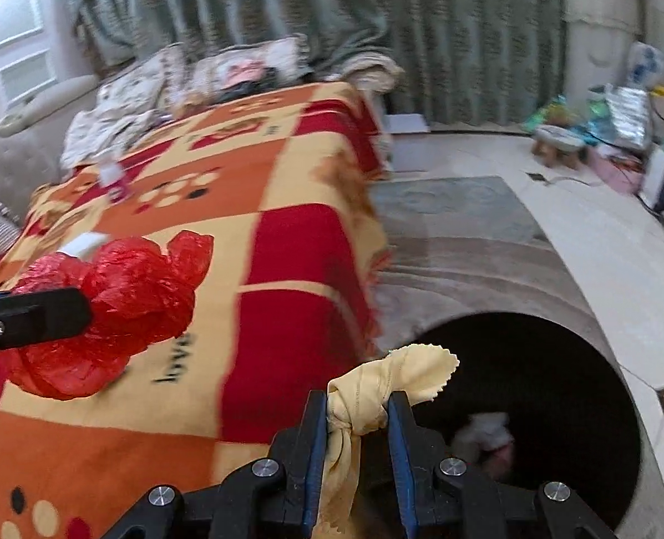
Of the blanket seen at [223, 278] and point [540, 197], the one sitting further away is point [540, 197].
From the viewpoint of this photo, point [274, 103] is 84 centimetres away.
From the viewpoint of this photo, point [405, 324] is 84 centimetres away.
Weighing point [365, 390] against point [421, 238] for camera distance, the nearer is point [365, 390].
Looking through the camera, point [120, 140] is about 140 centimetres away.
Point [502, 406] is at a depth of 29 centimetres.
